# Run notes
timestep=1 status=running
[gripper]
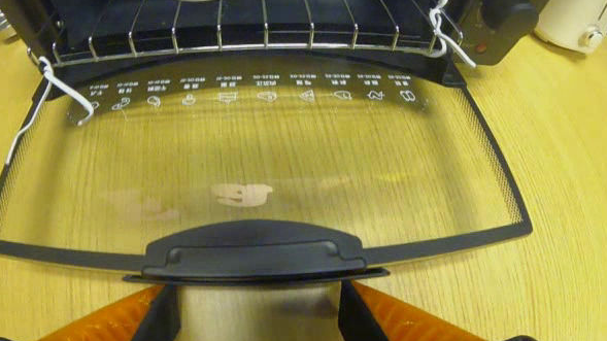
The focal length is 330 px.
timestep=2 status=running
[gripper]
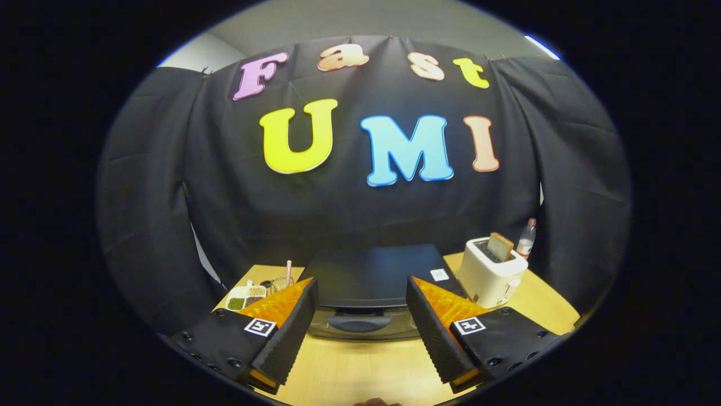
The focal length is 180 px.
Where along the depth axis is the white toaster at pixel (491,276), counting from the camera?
About 33.8 centimetres.
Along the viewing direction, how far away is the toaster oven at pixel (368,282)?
About 33.6 centimetres.
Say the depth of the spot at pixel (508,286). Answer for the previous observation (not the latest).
About 15.2 centimetres.
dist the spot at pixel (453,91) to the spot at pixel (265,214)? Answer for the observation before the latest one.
About 16.6 centimetres.
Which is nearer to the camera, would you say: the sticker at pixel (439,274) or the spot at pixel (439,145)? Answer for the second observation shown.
The sticker at pixel (439,274).
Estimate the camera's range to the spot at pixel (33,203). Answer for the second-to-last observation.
About 14.2 centimetres.
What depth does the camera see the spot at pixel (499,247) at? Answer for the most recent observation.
About 39.2 centimetres.
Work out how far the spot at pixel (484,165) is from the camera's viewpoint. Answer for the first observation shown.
About 18.7 centimetres.
